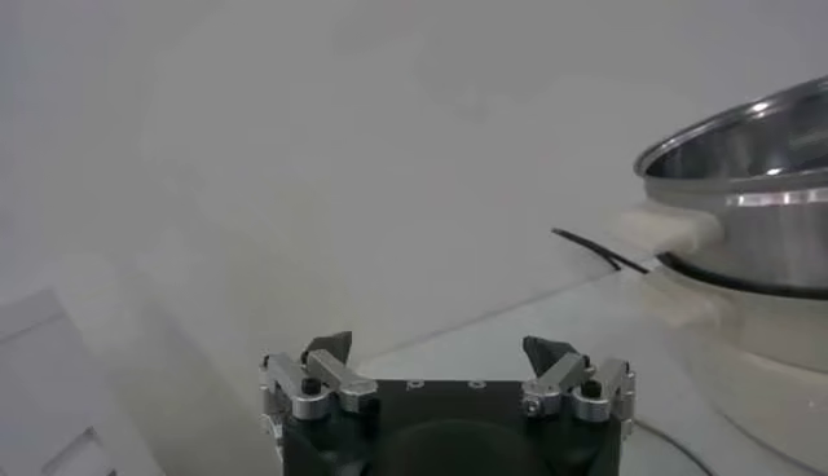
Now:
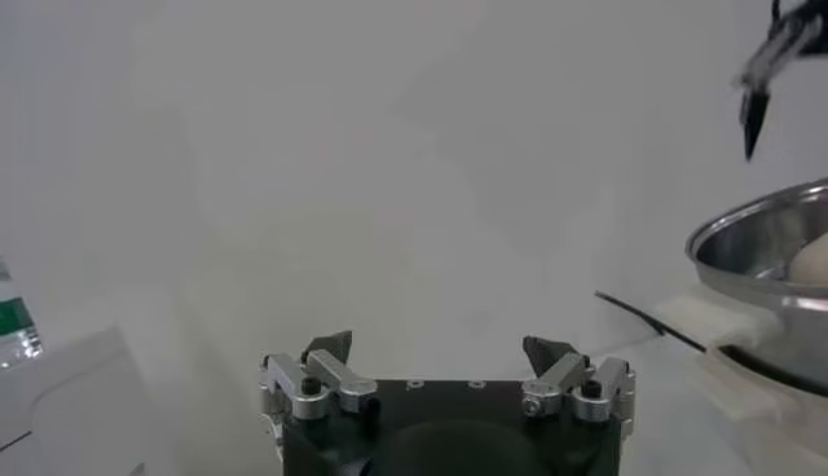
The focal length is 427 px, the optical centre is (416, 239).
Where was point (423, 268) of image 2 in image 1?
[378, 212]
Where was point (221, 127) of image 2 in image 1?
[151, 65]
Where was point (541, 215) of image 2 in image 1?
[497, 153]
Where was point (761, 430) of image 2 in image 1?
[700, 337]
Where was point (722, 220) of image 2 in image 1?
[671, 141]
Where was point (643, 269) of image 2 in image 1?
[598, 206]
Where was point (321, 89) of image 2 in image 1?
[259, 21]
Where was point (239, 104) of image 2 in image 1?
[169, 38]
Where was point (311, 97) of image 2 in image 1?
[248, 30]
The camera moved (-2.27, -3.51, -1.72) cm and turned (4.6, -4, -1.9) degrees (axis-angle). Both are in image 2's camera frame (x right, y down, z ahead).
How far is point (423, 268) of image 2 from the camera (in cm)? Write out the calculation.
Same point in image 1: (378, 212)
Lens distortion: small
Without the rotation = (378, 212) rotated by (-4.6, 4, 1.9) degrees = (408, 246)
Shift in y = 246 - 268 = -22 px
Pixels from centre = 246 - 239 = 7 px
Depth = (focal length * move down - pixels from centre * move ahead) / shift = (427 * (-3.51) - 7 * (-1.72)) / (-22) = (-1498.77 - (-12.04)) / (-22) = -1486.73 / (-22) = 67.6 cm
